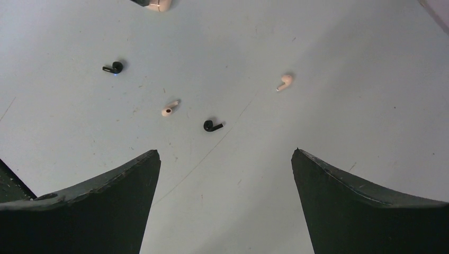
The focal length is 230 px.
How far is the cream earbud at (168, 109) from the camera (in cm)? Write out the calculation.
Real size ≈ 3.3 cm
Endpoints: (163, 115), (178, 100)
Apparent size = sqrt((178 - 163)^2 + (115 - 100)^2) = 21 px
Distance from the camera = focal length * real size / apparent size = 230 * 3.3 / 21 = 36.1 cm
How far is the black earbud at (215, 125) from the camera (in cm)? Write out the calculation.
Real size ≈ 3.1 cm
Endpoints: (203, 125), (223, 125)
Apparent size = 223 - 203 = 20 px
Distance from the camera = focal length * real size / apparent size = 230 * 3.1 / 20 = 35.6 cm
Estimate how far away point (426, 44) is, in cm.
41.7
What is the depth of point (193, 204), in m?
0.354
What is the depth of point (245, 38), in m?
0.380
